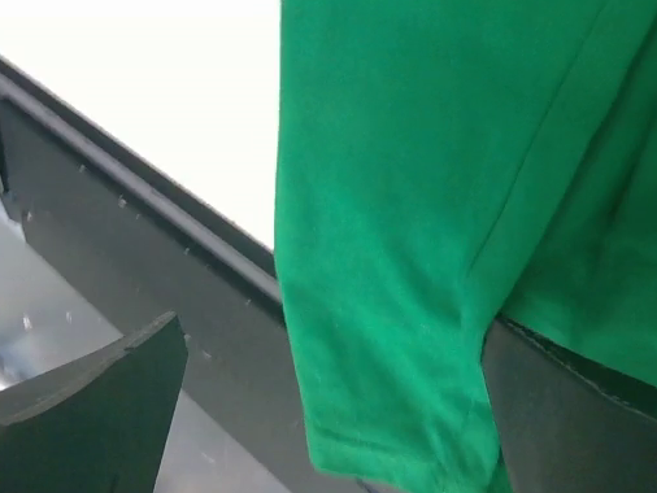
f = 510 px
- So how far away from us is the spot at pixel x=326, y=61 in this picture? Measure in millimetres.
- about 143 millimetres
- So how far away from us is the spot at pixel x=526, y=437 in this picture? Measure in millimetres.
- about 110 millimetres
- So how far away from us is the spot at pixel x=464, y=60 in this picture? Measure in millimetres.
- about 126 millimetres
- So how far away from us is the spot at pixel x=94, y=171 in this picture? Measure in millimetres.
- about 299 millimetres
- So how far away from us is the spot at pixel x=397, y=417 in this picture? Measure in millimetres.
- about 183 millimetres
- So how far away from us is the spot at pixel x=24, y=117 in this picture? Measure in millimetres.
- about 323 millimetres
